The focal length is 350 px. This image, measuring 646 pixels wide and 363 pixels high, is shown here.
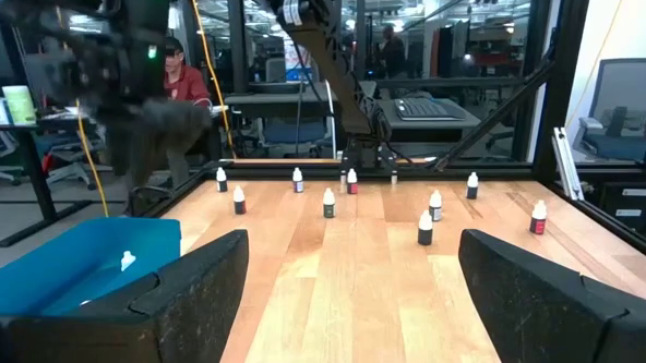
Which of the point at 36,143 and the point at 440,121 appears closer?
the point at 440,121

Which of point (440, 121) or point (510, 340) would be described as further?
point (440, 121)

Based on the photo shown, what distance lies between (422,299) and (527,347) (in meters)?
0.324

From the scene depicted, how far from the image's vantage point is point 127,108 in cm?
33.3

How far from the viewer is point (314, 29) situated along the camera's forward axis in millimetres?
522

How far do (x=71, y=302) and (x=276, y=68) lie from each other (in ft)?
4.437

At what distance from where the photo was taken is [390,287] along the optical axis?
15.78 inches

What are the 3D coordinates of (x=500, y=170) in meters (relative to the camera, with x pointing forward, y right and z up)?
(0.740, 0.375, 0.023)

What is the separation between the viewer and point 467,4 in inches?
107.02

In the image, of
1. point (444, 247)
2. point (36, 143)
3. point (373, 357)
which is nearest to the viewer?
point (373, 357)

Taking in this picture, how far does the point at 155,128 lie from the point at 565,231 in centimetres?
56.0

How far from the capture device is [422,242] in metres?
0.492

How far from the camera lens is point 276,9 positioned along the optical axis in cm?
52.3

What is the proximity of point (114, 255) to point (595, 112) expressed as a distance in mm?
2239

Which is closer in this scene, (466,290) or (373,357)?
(373,357)

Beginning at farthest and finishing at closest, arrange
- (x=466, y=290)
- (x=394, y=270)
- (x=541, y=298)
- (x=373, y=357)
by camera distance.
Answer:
(x=394, y=270)
(x=466, y=290)
(x=373, y=357)
(x=541, y=298)

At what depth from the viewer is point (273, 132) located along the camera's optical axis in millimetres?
2428

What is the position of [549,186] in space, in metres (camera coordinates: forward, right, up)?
(0.700, 0.455, -0.011)

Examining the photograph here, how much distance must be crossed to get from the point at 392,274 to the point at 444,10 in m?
2.842

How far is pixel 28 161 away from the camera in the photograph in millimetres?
2265

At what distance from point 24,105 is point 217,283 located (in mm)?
2406

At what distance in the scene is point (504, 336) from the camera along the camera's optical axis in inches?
3.29

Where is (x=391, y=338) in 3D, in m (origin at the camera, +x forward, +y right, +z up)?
(0.327, 0.064, -0.146)
